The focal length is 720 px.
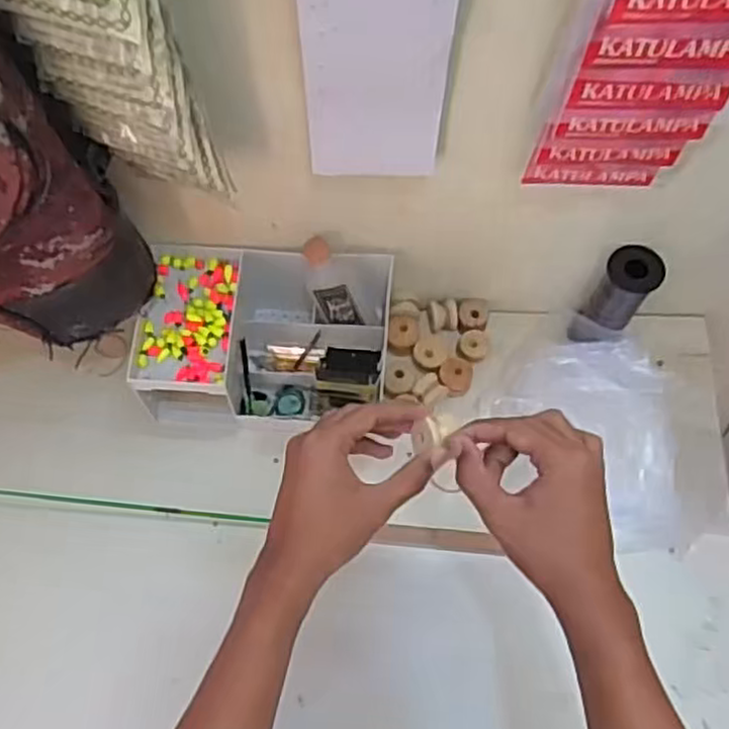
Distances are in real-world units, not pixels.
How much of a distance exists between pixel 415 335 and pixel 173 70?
36.9cm

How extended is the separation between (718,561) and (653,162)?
1.160 feet

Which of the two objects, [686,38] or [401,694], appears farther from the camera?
[401,694]

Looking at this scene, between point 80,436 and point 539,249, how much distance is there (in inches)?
19.64

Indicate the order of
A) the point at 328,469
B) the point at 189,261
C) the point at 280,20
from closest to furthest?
the point at 328,469
the point at 280,20
the point at 189,261

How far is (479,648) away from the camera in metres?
0.623

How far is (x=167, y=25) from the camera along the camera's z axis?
426 mm

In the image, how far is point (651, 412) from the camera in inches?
27.50

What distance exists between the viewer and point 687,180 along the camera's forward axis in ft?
2.054

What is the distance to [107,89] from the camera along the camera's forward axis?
1.485 feet

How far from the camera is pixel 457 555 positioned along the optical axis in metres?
0.646

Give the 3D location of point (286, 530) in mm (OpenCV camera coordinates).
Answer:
(-48, 103, 431)

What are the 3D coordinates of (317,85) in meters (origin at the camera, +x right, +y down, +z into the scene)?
(-0.034, -0.183, 0.515)

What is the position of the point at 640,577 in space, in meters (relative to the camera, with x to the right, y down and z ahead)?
(0.249, 0.197, 0.660)

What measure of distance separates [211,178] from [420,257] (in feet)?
0.784

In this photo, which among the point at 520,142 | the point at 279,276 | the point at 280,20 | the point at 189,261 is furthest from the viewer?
the point at 279,276

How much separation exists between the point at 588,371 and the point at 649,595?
21.8cm

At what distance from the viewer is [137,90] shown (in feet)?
1.443

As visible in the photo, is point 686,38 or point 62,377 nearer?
point 686,38

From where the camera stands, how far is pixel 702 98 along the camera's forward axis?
1.654 feet

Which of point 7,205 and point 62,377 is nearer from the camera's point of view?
point 7,205

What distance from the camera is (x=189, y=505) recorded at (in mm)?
707

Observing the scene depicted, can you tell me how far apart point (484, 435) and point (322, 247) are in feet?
0.970
